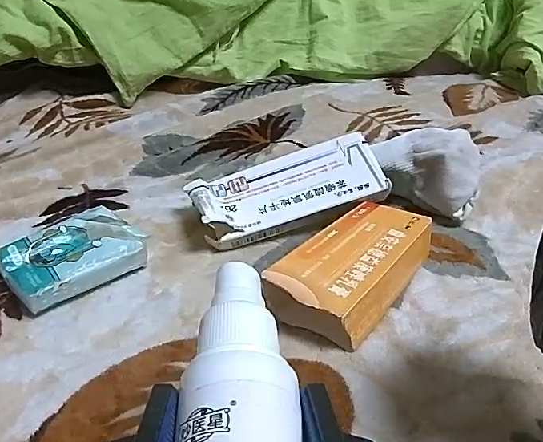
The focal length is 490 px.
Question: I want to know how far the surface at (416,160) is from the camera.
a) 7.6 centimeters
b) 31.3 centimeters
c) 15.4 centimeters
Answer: b

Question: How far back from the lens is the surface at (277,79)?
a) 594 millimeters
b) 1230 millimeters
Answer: a

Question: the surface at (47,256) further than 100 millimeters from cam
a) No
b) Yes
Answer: b

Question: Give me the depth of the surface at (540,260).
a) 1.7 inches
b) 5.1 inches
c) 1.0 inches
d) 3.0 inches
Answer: b

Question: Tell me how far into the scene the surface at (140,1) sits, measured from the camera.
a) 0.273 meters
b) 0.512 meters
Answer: b

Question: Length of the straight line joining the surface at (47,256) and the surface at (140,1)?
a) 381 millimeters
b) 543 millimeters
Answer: a

